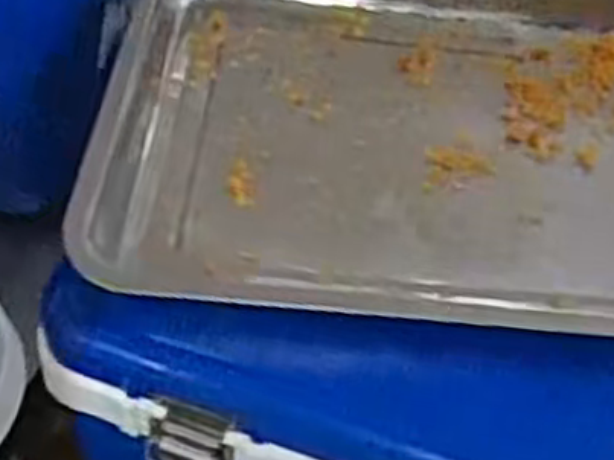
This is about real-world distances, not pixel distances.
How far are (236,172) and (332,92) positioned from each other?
90 millimetres

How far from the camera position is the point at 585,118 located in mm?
642

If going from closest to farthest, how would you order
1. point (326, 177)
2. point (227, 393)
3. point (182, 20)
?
point (227, 393)
point (326, 177)
point (182, 20)

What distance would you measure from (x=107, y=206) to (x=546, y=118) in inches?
10.92

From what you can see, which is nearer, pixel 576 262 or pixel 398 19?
pixel 576 262

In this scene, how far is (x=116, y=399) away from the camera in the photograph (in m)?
0.56

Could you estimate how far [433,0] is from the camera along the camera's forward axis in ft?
2.21

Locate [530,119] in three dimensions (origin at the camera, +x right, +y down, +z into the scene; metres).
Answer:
(0.144, -0.071, 0.639)

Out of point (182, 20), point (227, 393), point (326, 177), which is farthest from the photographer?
point (182, 20)

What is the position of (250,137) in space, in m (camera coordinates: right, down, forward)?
(-0.034, -0.056, 0.617)

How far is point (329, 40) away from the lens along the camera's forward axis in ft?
2.21

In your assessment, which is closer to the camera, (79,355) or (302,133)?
(79,355)

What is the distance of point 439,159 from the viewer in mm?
619

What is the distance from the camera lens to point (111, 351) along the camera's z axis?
0.55 metres

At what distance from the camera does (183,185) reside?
0.59 meters

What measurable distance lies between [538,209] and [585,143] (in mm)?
68

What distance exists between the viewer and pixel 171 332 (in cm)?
55.0

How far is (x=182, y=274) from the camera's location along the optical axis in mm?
557

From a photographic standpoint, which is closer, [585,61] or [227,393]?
[227,393]

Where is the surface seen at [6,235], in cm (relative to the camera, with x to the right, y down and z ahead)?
(-21.8, 0.2, 77.5)

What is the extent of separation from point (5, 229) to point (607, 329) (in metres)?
0.46

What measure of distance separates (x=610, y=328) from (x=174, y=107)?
0.29 meters

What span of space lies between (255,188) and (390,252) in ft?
0.29
